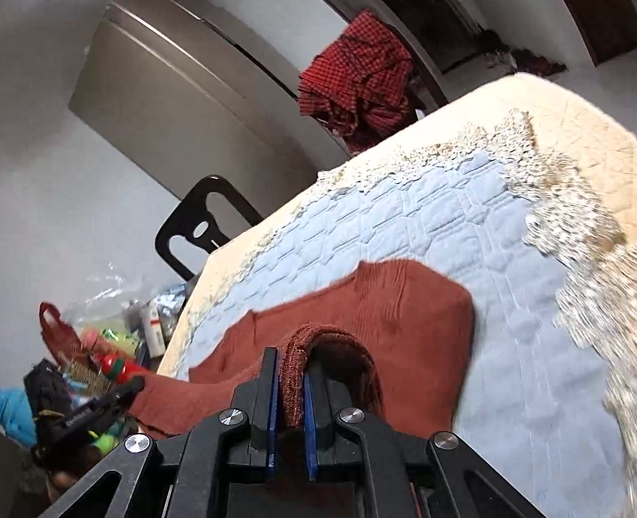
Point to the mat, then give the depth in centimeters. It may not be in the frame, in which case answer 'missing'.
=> 461,206, 27cm
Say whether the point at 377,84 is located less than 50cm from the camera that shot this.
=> No
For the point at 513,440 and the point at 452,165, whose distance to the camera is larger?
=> point at 452,165
